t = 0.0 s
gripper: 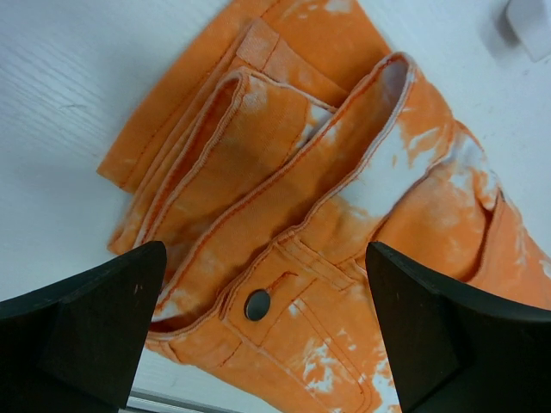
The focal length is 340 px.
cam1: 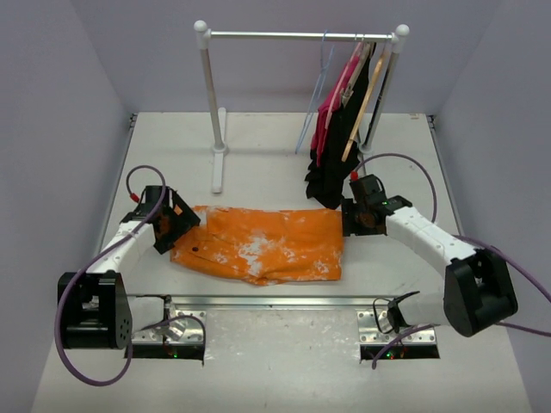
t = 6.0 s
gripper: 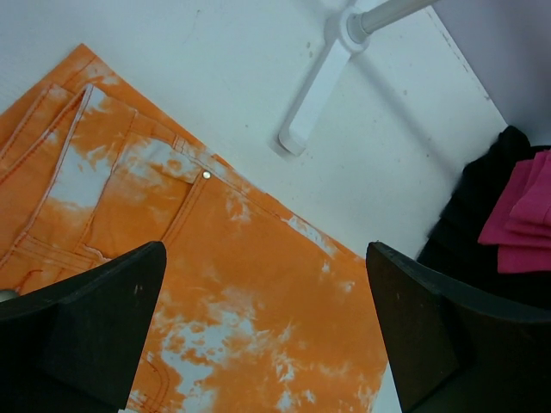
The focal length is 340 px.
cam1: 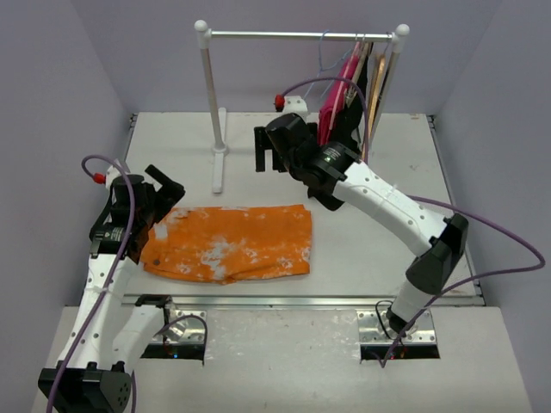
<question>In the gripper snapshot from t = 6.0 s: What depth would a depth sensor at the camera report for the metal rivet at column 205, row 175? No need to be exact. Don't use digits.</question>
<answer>Twelve inches.</answer>
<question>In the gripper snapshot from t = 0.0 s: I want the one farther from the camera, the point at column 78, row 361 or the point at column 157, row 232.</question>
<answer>The point at column 157, row 232.</answer>
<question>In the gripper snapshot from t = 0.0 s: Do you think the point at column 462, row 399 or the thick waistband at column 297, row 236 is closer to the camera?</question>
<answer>The point at column 462, row 399.</answer>
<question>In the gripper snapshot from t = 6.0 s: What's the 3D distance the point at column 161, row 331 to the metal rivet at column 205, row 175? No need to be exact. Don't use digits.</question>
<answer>Six inches.</answer>
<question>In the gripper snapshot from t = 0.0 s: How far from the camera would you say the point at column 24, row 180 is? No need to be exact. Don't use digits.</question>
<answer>Six inches.</answer>
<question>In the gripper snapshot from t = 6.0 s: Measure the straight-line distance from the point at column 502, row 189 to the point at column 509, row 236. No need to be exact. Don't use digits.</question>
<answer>Five inches.</answer>
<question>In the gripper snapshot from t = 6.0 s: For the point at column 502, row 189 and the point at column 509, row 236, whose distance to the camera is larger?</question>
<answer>The point at column 502, row 189.</answer>
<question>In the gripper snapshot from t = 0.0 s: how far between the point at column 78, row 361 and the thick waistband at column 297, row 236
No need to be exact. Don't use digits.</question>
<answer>Four inches.</answer>
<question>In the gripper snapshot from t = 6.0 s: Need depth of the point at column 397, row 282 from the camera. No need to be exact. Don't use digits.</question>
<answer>Four inches.</answer>
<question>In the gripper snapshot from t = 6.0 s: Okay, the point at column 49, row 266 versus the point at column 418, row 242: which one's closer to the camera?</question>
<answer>The point at column 49, row 266.</answer>
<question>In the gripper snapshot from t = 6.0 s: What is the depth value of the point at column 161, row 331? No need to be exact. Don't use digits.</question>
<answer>Twelve inches.</answer>
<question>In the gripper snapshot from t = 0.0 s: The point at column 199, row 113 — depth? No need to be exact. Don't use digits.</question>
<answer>Six inches.</answer>
